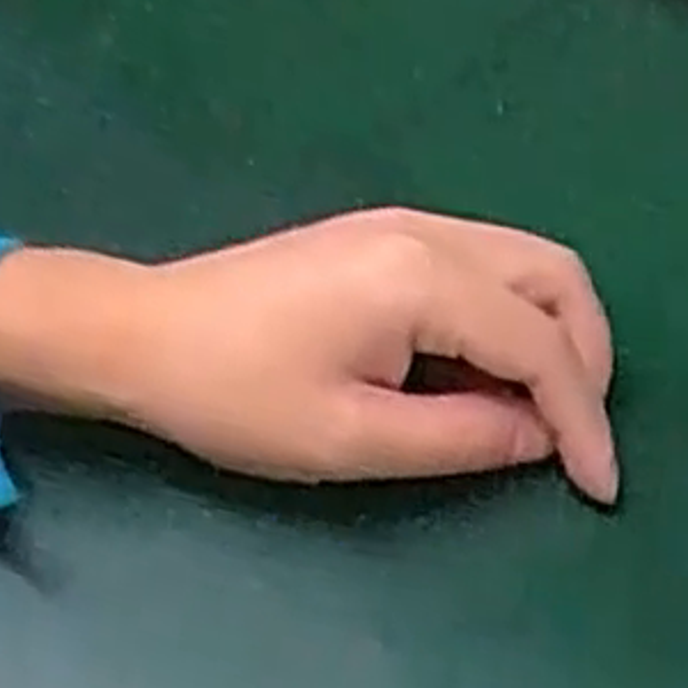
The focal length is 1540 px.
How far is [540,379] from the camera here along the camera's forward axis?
1.232 feet

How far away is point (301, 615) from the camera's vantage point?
410 millimetres

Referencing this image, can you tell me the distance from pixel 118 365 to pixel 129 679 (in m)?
0.086

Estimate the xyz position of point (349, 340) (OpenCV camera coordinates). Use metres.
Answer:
(0.001, -0.001, 0.362)

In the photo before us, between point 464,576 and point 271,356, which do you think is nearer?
point 271,356

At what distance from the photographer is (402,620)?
409 mm

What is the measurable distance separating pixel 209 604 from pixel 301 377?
7.6 cm

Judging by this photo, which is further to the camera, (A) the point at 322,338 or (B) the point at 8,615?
(B) the point at 8,615

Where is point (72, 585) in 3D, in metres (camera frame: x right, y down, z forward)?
(-0.069, 0.061, 0.408)

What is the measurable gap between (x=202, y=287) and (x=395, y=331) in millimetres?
50

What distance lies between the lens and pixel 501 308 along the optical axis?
1.220 feet

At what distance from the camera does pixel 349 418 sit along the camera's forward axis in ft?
1.213

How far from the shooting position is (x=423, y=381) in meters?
0.380

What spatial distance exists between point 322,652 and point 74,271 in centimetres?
11.7

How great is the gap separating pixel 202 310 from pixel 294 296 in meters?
0.024

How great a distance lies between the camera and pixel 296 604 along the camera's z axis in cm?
40.9

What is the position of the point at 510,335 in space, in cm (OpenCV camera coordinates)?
(4.0, -0.2, 37.3)

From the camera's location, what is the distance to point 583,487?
388 mm

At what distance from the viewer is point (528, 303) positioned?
1.231 feet

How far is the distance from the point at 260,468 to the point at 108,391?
41 millimetres
